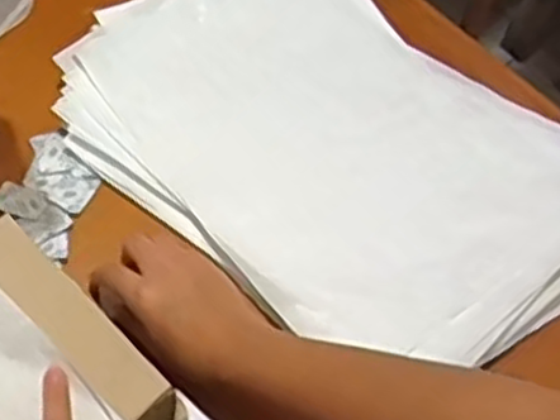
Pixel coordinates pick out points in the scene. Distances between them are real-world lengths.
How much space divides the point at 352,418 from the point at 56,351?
16.6 centimetres

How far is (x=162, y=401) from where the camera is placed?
0.504 m

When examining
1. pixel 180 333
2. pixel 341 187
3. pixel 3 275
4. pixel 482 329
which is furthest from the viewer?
pixel 341 187

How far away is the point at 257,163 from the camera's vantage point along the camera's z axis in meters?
0.701

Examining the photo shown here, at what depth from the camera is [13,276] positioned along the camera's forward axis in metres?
0.500

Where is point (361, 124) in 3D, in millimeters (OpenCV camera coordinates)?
(65, -69, 728)

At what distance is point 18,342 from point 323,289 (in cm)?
23.7

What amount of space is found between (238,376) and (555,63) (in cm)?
146.0

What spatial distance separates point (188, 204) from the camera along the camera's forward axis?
26.22 inches

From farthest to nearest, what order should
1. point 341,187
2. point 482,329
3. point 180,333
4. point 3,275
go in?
point 341,187 → point 482,329 → point 180,333 → point 3,275

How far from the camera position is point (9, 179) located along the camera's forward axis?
67.4cm

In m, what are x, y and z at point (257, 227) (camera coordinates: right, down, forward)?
(-0.017, 0.013, 0.664)

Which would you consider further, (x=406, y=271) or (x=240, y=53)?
(x=240, y=53)

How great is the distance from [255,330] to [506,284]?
0.671ft

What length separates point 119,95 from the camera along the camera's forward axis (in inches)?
27.29

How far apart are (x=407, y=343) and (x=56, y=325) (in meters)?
0.248

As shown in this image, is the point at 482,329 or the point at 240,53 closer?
the point at 482,329

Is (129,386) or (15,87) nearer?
(129,386)

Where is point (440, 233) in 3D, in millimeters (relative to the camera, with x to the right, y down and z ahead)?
(119, 17, 687)

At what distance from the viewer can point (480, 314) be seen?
64.1 centimetres

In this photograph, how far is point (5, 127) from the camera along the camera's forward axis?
0.698 metres

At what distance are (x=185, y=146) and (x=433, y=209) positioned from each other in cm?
19.5

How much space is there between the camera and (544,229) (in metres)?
0.686
